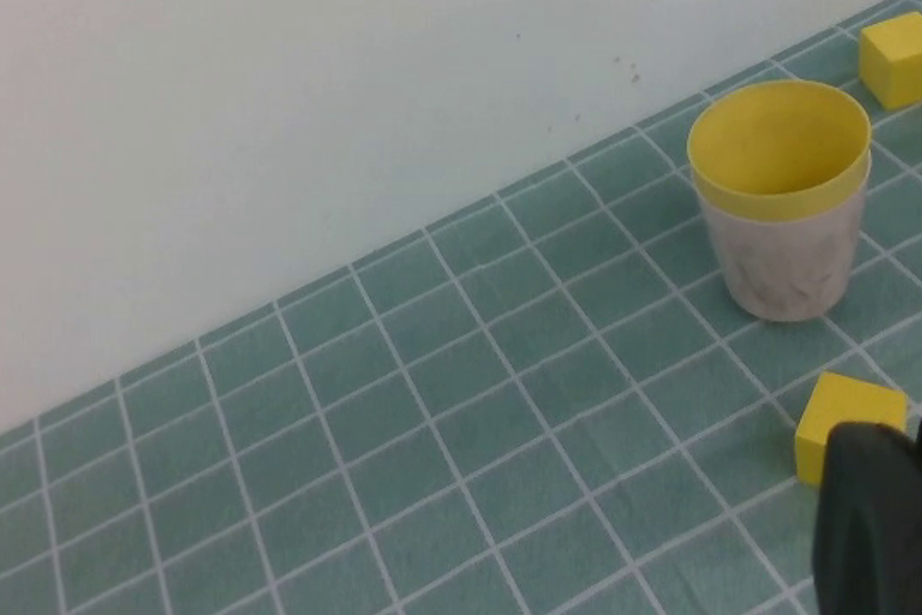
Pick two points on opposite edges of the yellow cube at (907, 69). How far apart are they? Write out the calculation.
Actual size ≈ 4.9 cm
Endpoints: (892, 19), (916, 100)
Size in the image = sqrt((916 - 892)^2 + (100 - 19)^2) = 84 px
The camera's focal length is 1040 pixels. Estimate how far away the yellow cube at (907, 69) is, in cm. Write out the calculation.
Distance from the camera = focal length * actual size / size in the image = 1040 * 4.9 / 84 = 60.7 cm
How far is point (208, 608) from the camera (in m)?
0.486
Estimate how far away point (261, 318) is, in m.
0.615
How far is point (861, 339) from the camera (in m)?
0.504
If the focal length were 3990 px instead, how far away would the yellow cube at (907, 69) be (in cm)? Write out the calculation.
Distance from the camera = focal length * actual size / size in the image = 3990 * 4.9 / 84 = 232.8 cm
